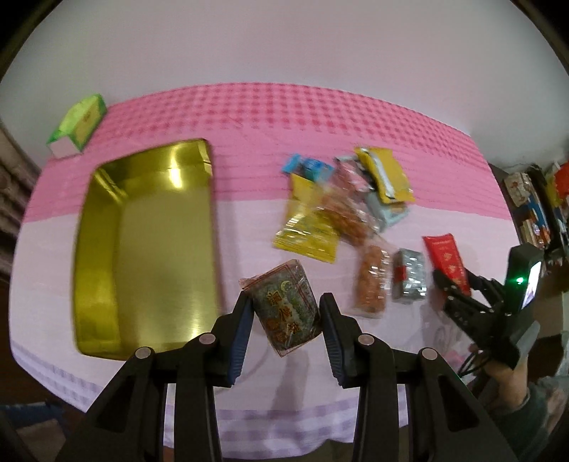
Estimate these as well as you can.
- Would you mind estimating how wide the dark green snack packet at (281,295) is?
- The dark green snack packet at (281,295): about 1.2 inches.
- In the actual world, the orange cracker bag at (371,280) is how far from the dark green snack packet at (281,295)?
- 5.7 inches or so.
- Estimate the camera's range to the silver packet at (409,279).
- 8.9 inches from the camera.
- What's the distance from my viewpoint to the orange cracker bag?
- 8.6 inches.
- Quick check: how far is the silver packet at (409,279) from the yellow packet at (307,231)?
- They're about 5.3 inches apart.
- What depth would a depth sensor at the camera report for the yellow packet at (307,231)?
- About 9.8 inches.
